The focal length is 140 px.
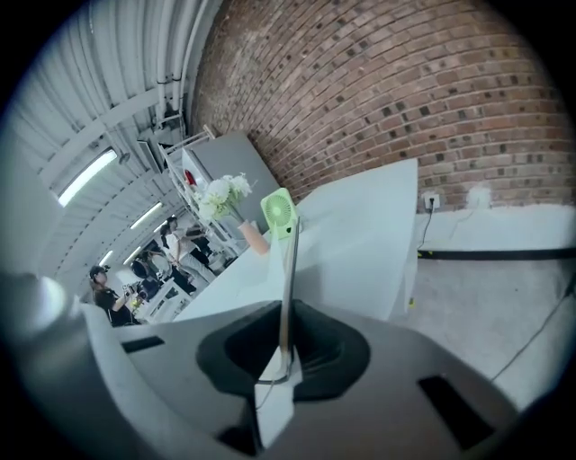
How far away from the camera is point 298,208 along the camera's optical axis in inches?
29.16

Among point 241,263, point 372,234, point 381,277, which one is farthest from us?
point 241,263

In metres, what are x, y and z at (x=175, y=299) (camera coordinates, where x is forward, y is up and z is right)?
(1.347, -0.876, -1.472)

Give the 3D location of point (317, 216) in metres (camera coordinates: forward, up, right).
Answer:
(0.512, 0.062, 0.109)

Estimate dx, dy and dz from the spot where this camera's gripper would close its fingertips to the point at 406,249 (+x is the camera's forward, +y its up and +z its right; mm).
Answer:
(83, 24, 209)

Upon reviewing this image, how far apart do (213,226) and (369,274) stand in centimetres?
243.0

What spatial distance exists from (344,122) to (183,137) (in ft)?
8.672

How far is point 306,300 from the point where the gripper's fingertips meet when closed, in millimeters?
145

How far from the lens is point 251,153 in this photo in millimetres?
1108

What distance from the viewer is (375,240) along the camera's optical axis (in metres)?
0.252

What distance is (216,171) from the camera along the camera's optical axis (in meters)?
0.926

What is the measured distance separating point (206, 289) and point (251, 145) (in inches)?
47.48

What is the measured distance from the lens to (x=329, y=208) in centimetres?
50.1

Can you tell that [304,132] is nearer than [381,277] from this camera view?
No

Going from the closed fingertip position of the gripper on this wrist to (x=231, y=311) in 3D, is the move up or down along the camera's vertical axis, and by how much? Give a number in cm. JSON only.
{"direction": "down", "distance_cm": 15.1}

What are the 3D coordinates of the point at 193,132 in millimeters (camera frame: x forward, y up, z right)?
(1684, 1663, -1576)

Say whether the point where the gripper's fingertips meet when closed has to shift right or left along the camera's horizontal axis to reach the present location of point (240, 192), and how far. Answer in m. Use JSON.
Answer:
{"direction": "left", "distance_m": 0.135}

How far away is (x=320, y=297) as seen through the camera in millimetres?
216

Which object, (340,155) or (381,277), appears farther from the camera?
(340,155)

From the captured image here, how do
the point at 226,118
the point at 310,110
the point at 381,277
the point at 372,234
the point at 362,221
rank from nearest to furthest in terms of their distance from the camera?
1. the point at 381,277
2. the point at 372,234
3. the point at 362,221
4. the point at 310,110
5. the point at 226,118

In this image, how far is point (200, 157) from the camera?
0.847 m

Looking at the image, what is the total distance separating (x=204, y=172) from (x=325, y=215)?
94.0 cm

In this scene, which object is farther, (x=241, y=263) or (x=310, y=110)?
(x=310, y=110)

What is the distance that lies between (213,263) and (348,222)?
8.971 ft

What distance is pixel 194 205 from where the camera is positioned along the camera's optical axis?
2029 millimetres

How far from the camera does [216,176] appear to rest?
0.927 meters

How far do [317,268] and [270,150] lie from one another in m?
1.203
